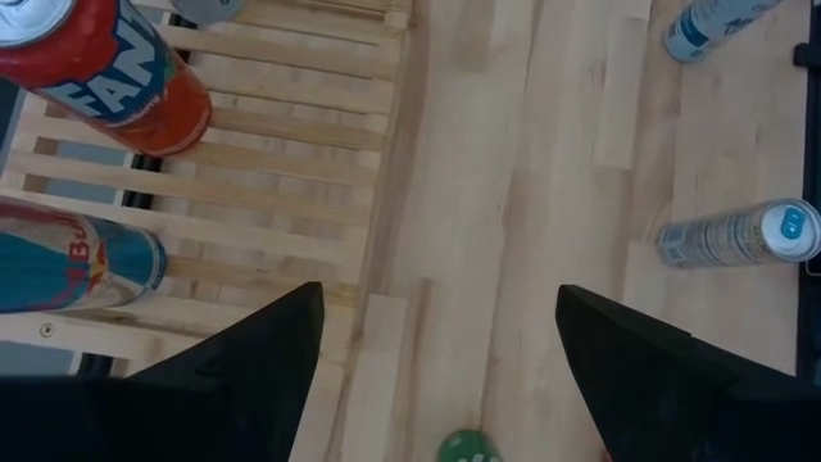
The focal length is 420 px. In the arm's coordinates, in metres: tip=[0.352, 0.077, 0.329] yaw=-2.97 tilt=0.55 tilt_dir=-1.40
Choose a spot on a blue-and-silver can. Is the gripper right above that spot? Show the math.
Blue-and-silver can: pixel (767, 232)
Where the gripper would land: (424, 318)
Offset right in the picture ≈ 0.272 m
Offset up in the picture ≈ 0.064 m
Picture right, in the arm's axes = (cos(yaw), sin(yaw)) = (cos(-2.97), sin(-2.97)) = (-0.985, -0.171)
Picture up, in the arm's axes = (-sin(yaw), cos(yaw)) = (0.171, -0.985)
Move = offset right · picture right + offset up · picture up = 0.272 · (-0.985, -0.171) + 0.064 · (0.171, -0.985) = (-0.257, -0.110) m
Target = tip + move = (0.352, 0.077) + (-0.257, -0.110) = (0.095, -0.033) m
Distance to move = √((-0.257)² + (-0.110)²) = 0.280 m
Lined up (within 0.02 m)? 0.280 ≥ 0.02, so no
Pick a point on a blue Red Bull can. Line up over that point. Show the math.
Blue Red Bull can: pixel (84, 262)
Where the gripper would land: (424, 318)
Offset right in the picture ≈ -0.170 m
Offset up in the picture ≈ 0.024 m
Picture right, in the arm's axes = (cos(yaw), sin(yaw)) = (cos(-2.97), sin(-2.97)) = (-0.985, -0.171)
Picture up, in the arm's axes = (-sin(yaw), cos(yaw)) = (0.171, -0.985)
Move = offset right · picture right + offset up · picture up = -0.170 · (-0.985, -0.171) + 0.024 · (0.171, -0.985) = (0.172, 0.005) m
Target = tip + move = (0.352, 0.077) + (0.172, 0.005) = (0.524, 0.082) m
Distance to move = √(0.172² + 0.005²) = 0.172 m
Lined up to begin with (within 0.02 m)? 0.172 ≥ 0.02, so no
